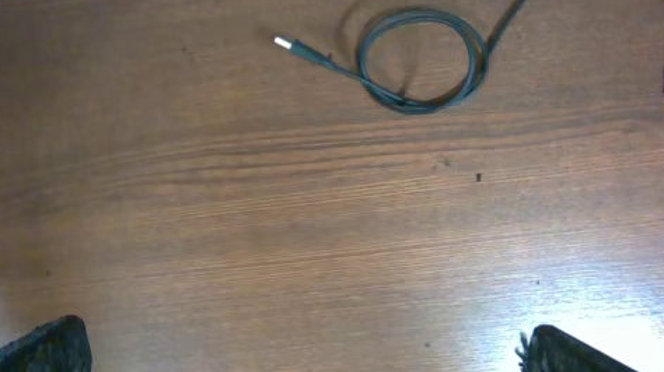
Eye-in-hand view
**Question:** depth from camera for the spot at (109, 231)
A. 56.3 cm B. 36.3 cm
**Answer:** B.

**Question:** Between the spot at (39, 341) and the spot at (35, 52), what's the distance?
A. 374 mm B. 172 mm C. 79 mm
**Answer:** A.

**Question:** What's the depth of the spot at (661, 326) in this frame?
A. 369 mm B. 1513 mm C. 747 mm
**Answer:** A.

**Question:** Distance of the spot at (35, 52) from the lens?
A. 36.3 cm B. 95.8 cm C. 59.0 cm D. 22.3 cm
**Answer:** A.

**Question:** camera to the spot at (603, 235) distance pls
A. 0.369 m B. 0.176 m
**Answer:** A.

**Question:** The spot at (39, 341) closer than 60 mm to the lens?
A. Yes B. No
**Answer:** B.

